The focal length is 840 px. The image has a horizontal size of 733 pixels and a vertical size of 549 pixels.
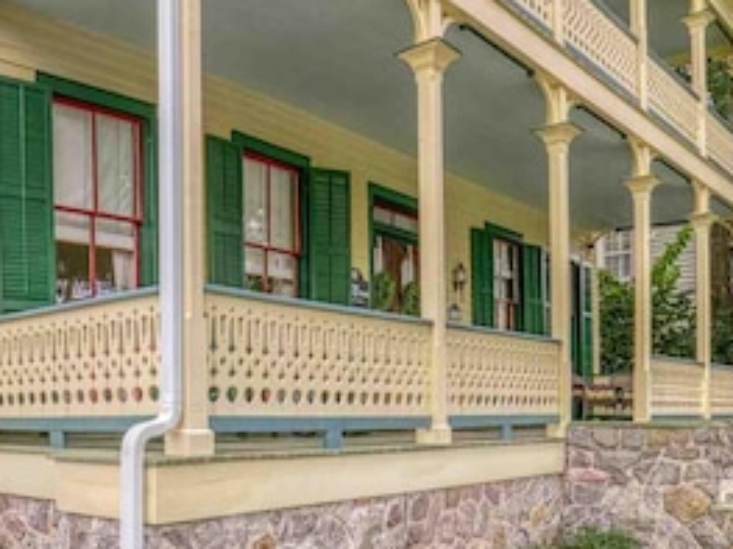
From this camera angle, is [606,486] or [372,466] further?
[606,486]

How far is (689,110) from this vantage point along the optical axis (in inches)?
432

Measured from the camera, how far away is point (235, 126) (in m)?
8.11

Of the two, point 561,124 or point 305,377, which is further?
point 561,124

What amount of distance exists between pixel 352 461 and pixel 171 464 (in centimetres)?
144

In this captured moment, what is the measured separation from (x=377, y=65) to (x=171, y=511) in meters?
5.08

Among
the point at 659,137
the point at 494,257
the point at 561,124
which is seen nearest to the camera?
the point at 561,124

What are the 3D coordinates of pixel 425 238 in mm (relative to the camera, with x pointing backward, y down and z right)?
(-6078, -222, 381)

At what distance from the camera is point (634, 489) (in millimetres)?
7598

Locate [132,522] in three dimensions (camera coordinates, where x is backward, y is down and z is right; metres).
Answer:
(-3.91, 1.22, -1.15)

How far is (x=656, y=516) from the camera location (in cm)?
752

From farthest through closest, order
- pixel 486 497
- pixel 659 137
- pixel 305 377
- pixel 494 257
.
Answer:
pixel 494 257 > pixel 659 137 > pixel 486 497 > pixel 305 377

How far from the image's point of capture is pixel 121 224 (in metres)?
6.80

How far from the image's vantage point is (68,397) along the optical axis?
4.79 metres

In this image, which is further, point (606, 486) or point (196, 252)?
point (606, 486)

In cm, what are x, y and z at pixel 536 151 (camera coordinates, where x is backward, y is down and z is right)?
(-1055, -136, 193)

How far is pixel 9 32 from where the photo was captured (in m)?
6.15

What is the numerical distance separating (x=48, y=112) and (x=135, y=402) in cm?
283

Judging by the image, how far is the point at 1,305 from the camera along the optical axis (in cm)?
565

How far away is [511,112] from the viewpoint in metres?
9.18

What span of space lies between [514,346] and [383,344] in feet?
6.26

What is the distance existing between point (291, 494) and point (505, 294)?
27.3 ft

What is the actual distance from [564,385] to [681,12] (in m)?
6.35
